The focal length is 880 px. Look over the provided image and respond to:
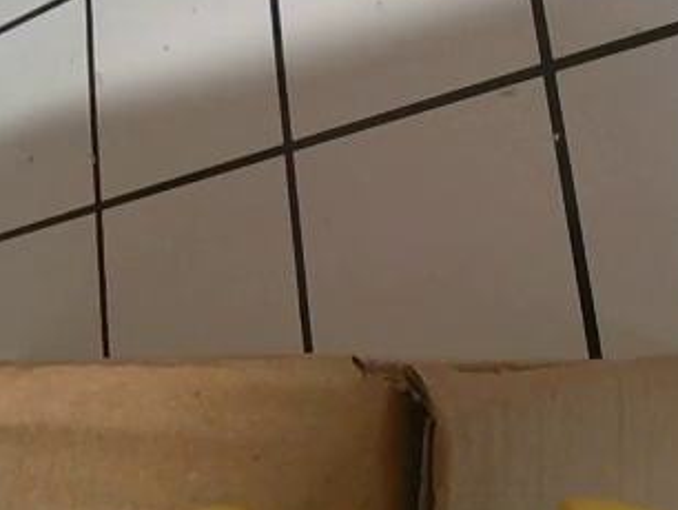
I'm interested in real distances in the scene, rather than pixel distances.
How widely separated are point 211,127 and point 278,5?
53 millimetres

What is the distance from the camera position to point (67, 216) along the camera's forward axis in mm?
381

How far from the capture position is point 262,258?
0.319 meters

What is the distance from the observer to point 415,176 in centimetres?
28.6

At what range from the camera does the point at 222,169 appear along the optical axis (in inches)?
13.14

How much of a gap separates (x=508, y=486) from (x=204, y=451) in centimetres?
3.9

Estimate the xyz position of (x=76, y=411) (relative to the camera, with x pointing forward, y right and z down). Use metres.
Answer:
(0.130, -0.038, 0.023)

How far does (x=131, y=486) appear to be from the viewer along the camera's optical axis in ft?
0.397

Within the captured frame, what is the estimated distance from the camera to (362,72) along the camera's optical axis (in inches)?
11.87

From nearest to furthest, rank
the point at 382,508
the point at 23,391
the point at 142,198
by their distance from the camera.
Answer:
the point at 382,508 → the point at 23,391 → the point at 142,198

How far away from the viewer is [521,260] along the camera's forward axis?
26.3cm

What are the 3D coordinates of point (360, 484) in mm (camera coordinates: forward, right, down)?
(97, 2, 25)

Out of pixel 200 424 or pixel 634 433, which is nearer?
pixel 200 424

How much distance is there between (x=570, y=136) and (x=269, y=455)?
0.180 m

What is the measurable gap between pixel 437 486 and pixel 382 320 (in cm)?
19.1

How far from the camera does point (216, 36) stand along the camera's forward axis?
341 mm

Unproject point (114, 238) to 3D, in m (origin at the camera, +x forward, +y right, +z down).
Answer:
(0.363, -0.092, -0.007)

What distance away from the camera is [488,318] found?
0.267 metres

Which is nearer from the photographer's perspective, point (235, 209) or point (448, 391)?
point (448, 391)

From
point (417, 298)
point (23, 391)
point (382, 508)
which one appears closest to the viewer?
point (382, 508)

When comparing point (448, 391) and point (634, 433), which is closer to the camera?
point (448, 391)

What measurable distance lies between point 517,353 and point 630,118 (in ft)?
0.251

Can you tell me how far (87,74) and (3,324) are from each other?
0.117 meters
